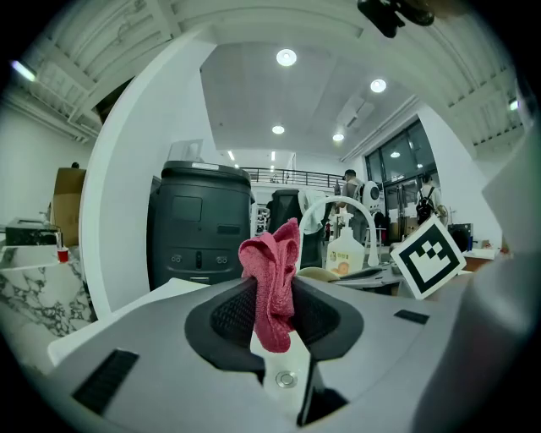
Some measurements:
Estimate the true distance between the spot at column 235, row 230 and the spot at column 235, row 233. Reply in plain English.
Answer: Straight-line distance, the spot at column 235, row 230 to the spot at column 235, row 233: 1.8 centimeters.
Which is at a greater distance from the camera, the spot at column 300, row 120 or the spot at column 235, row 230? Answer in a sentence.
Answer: Of the spot at column 300, row 120 and the spot at column 235, row 230, the one farther from the camera is the spot at column 300, row 120.
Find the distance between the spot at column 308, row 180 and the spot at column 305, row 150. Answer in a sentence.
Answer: The estimated distance from the spot at column 305, row 150 to the spot at column 308, row 180 is 172.8 centimeters.
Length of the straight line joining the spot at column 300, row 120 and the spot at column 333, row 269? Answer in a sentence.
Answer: The estimated distance from the spot at column 333, row 269 to the spot at column 300, row 120 is 628.2 centimeters.
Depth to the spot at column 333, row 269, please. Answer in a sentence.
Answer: The spot at column 333, row 269 has a depth from the camera of 33.9 centimeters.
